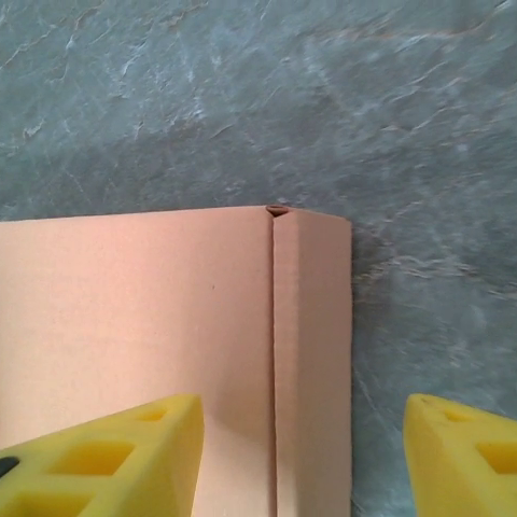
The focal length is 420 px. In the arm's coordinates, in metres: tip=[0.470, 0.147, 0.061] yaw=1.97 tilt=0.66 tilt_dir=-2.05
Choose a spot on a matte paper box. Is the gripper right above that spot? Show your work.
Matte paper box: at (88, 318)
Where the gripper would land: (314, 406)
Gap right in the image ≈ -0.066 m
Gap up in the image ≈ 0.018 m
Image right, in the arm's axes = (cos(yaw), sin(yaw)) = (cos(1.97), sin(1.97)) = (-0.389, 0.921)
Image up, in the arm's axes = (-sin(yaw), cos(yaw)) = (-0.921, -0.389)
Move = gap right × image right + gap up × image up = -0.066 × (-0.389, 0.921) + 0.018 × (-0.921, -0.389) = (0.009, -0.068) m
Target = tip + move = (0.470, 0.147) + (0.009, -0.068) = (0.479, 0.079) m
Distance to move = √(0.009² + (-0.068)²) = 0.069 m
Lined up (within 0.02 m)? 0.069 ≥ 0.02, so no
